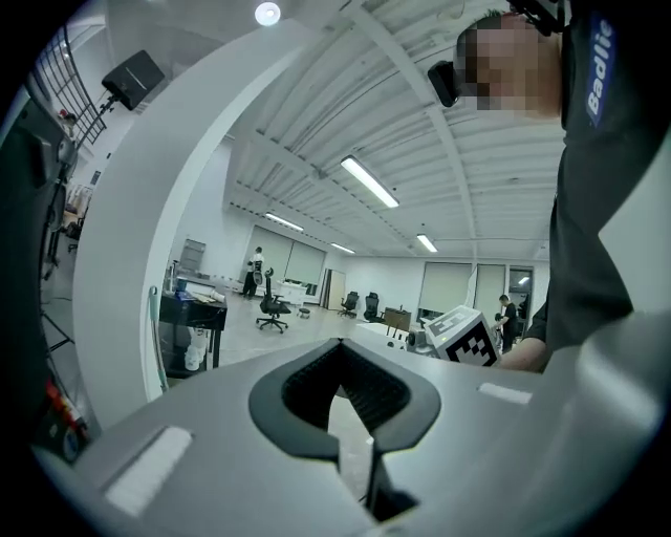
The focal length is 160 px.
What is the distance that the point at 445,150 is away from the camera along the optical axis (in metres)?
1.426

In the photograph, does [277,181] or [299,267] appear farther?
[299,267]

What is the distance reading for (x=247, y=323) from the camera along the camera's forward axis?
107.82 inches

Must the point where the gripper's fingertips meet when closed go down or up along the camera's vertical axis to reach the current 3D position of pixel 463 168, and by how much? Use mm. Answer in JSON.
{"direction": "up", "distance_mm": 1299}

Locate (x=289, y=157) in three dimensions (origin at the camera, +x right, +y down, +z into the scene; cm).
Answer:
(-70.9, -158.5, 205.4)

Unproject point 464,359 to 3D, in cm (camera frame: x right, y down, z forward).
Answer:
(12.3, 9.2, 11.4)

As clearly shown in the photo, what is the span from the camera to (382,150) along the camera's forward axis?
172.0 cm

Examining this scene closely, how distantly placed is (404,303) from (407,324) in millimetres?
688

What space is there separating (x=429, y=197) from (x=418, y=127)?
1.367 meters

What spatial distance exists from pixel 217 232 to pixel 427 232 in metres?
6.167

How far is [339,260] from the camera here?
5.302m

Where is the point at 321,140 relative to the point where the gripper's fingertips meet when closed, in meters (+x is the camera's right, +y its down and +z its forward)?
(-0.219, -1.683, 1.655)

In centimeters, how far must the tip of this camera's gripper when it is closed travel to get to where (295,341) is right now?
292.5

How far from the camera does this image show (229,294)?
4.394 metres

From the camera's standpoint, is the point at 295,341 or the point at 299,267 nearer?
the point at 295,341

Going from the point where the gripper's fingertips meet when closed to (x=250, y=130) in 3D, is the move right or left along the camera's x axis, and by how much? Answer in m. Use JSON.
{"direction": "left", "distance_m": 1.086}

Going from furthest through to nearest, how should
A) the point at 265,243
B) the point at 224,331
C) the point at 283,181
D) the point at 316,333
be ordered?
the point at 265,243
the point at 316,333
the point at 283,181
the point at 224,331

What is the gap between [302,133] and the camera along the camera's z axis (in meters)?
1.692

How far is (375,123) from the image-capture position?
1370 mm

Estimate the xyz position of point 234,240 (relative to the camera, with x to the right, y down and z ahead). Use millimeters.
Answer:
(-3404, -764, 4666)

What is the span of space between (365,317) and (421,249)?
268.4 cm

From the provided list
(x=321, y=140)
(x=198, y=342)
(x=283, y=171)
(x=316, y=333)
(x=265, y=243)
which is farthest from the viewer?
(x=265, y=243)

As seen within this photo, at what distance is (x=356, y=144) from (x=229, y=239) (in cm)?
479.9

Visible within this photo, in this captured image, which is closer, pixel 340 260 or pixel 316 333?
pixel 316 333

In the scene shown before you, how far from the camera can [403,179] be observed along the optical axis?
85.31 inches

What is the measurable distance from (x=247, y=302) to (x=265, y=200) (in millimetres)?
2884

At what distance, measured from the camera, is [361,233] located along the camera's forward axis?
15.163ft
